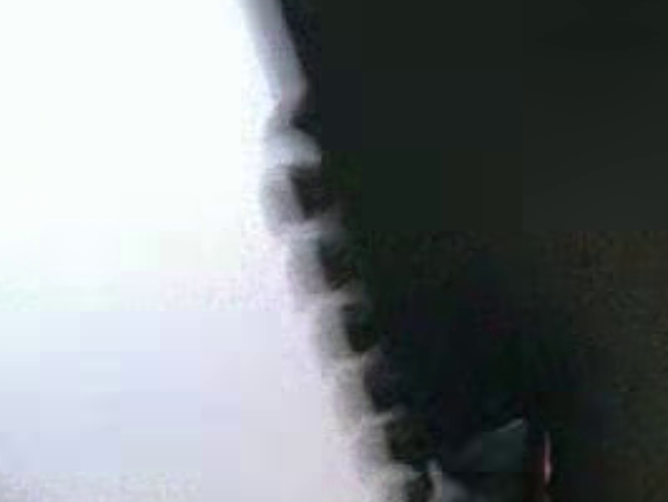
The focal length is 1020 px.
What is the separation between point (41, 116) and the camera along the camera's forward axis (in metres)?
0.586

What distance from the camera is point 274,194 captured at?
60.9 cm

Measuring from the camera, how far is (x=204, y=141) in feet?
1.951

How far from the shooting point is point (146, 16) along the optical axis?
55.8 centimetres

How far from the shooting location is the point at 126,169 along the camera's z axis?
23.71 inches

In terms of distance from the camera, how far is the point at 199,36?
0.564 meters

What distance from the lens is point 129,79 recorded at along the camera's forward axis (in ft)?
1.890

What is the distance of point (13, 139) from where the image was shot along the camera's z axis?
1.943ft

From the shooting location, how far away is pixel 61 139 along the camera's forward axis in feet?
1.945
